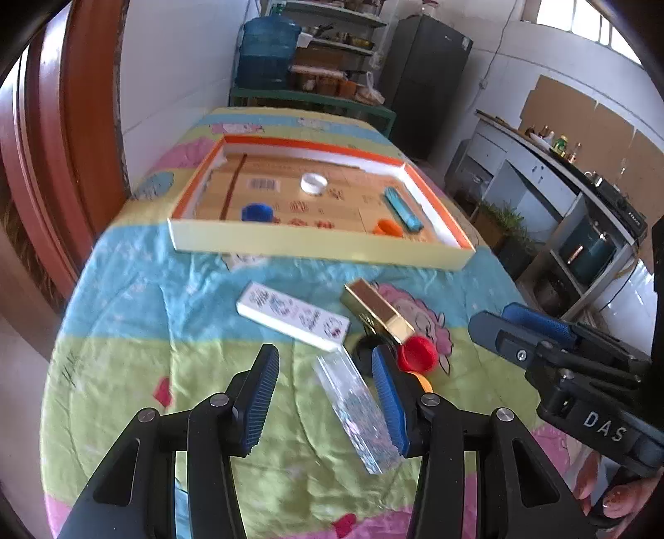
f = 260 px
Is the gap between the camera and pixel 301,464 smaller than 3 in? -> No.
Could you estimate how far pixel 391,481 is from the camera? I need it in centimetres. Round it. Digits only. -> 12
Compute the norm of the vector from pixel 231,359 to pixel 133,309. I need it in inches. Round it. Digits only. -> 3
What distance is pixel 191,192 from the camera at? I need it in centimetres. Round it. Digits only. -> 22
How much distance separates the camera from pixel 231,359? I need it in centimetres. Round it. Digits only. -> 15
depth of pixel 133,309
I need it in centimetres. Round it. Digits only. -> 15
